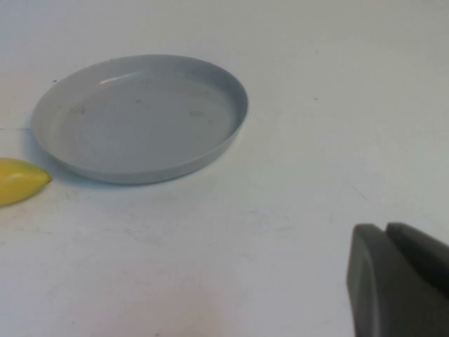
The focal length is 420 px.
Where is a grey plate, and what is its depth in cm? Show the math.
Pixel: (141, 119)
Endpoints: (31, 119), (243, 119)
Size in the image = 243 - 31 = 212 px
True size ≈ 18.0 cm
Distance = focal length · true size / size in the image = 420 · 18.0 / 212 = 35.7 cm
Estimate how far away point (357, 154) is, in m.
0.346
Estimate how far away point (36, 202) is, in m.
0.307
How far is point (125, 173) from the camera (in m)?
0.305
